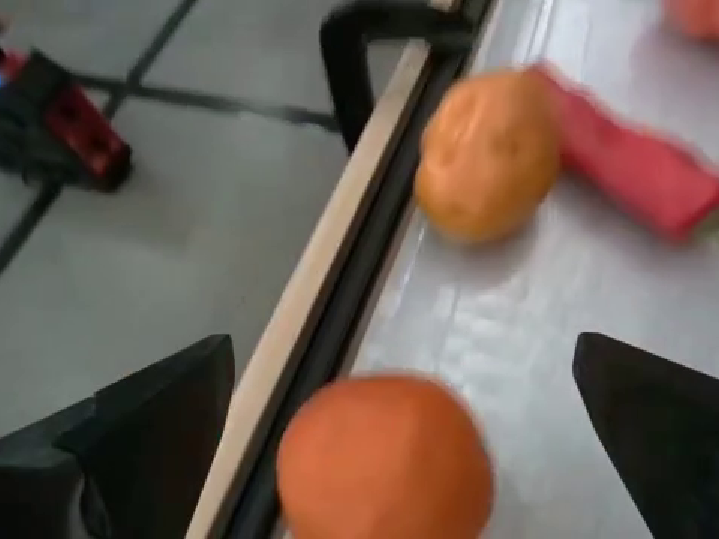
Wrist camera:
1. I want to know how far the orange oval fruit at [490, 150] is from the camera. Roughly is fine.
Along the camera's viewing axis, the orange oval fruit at [490, 150] is 214 millimetres out.
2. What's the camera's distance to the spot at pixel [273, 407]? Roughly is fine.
The distance from the camera to the spot at pixel [273, 407] comes out to 220 millimetres.
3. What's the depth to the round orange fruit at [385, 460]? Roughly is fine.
In camera coordinates, the round orange fruit at [385, 460] has a depth of 151 millimetres.
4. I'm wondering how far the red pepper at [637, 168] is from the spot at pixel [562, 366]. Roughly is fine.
Between the spot at pixel [562, 366] and the red pepper at [637, 168], the distance is 99 millimetres.
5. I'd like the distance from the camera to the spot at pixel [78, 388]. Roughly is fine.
The spot at pixel [78, 388] lies at roughly 1211 millimetres from the camera.
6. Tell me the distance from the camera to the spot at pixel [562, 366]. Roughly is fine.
The camera is separated from the spot at pixel [562, 366] by 219 millimetres.
